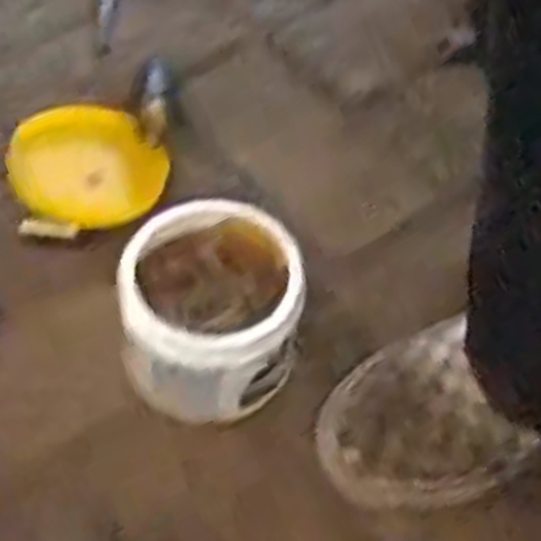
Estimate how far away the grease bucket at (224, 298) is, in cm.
56.1
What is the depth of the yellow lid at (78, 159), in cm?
66.5
